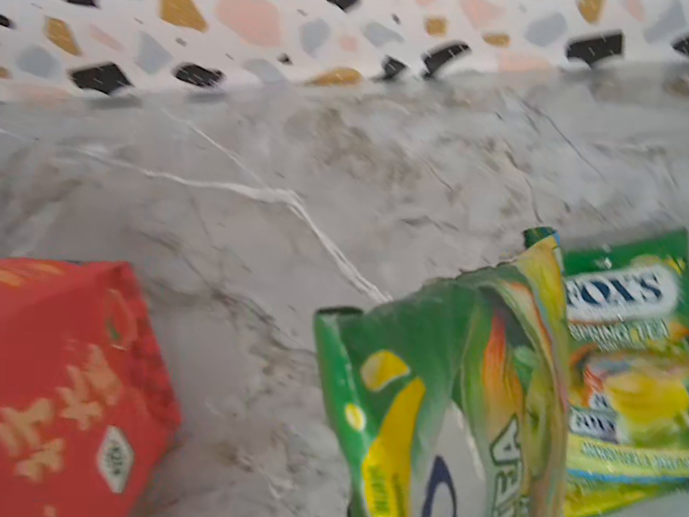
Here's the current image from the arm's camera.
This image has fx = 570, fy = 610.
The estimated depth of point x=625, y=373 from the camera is three hundred forty-four millimetres.
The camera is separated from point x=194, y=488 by three hundred ninety millimetres.
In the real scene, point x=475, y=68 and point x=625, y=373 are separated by three hundred thirty-four millimetres, point to point.
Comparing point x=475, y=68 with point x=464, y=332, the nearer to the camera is point x=464, y=332.
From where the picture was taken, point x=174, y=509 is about three hundred eighty-five millimetres away.
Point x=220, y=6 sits five hundred thirty-two millimetres from the camera.
